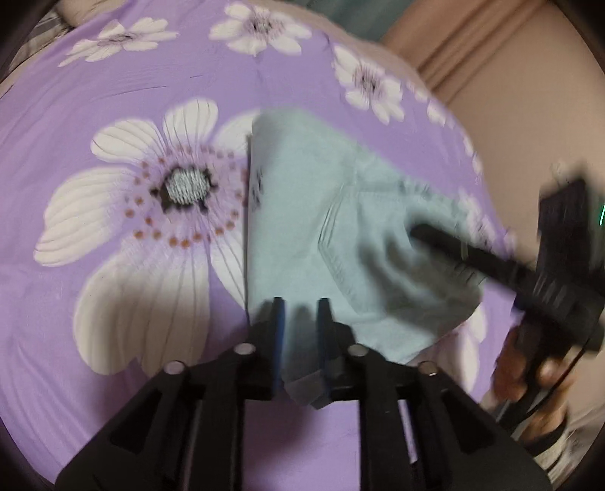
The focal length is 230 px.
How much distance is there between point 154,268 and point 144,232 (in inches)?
0.99

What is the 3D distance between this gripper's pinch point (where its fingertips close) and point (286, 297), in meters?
0.011

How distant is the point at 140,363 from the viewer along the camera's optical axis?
0.282 ft

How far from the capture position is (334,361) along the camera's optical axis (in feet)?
0.246

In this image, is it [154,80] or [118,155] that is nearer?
[118,155]

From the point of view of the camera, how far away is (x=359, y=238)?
0.161 metres

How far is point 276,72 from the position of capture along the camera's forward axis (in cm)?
30.1

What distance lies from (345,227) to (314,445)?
148 mm

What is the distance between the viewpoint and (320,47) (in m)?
0.376

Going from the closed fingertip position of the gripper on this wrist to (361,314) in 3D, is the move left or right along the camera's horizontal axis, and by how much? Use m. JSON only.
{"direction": "right", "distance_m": 0.038}

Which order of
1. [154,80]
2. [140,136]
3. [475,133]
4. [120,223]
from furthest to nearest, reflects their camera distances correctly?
[475,133] → [154,80] → [140,136] → [120,223]

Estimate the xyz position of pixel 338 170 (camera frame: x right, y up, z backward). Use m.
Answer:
(0.026, 0.056, -0.164)

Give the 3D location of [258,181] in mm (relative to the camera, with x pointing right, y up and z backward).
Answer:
(-30, 43, -146)

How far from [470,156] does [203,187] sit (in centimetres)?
84.8

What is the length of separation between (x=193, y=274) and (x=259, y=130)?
0.116 m

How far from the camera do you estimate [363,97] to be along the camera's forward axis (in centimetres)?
41.0

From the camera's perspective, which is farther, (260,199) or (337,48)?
(337,48)

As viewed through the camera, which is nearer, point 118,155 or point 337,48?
point 118,155

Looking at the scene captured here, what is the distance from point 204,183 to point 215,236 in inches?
1.80

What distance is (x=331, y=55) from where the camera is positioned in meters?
0.383

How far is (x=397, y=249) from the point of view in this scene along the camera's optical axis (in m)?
0.160

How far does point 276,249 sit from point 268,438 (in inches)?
4.50

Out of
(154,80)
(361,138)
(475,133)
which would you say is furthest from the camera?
(475,133)

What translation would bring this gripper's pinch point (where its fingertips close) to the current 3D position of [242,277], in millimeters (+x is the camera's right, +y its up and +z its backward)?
(-37, 16, -8)

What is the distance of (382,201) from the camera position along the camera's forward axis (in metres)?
0.178

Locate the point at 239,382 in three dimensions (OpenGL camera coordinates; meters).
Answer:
(-0.020, -0.043, -0.063)

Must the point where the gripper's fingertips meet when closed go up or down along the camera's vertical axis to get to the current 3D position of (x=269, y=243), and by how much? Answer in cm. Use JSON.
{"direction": "up", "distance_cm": 3.7}
